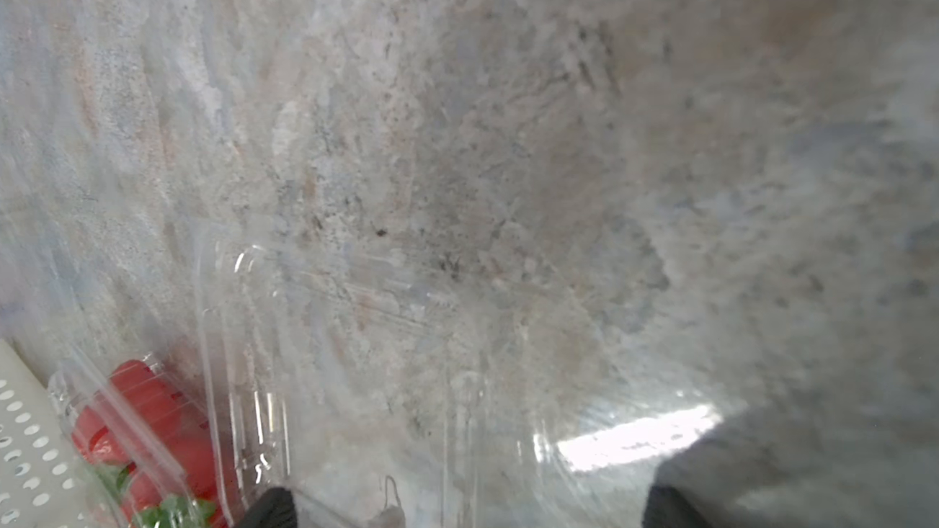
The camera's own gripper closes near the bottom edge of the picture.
(1) How far ahead of the fingertips, along the approach axis, is the white perforated basket near (x=7, y=506)? (in cm) Tell me briefly.
Solution: 14.0 centimeters from the fingertips.
(2) Measure the sideways offset of the white perforated basket near (x=7, y=506) from the jaws. (in cm) Tell me briefly.
Solution: Maybe 30.2 centimeters left.
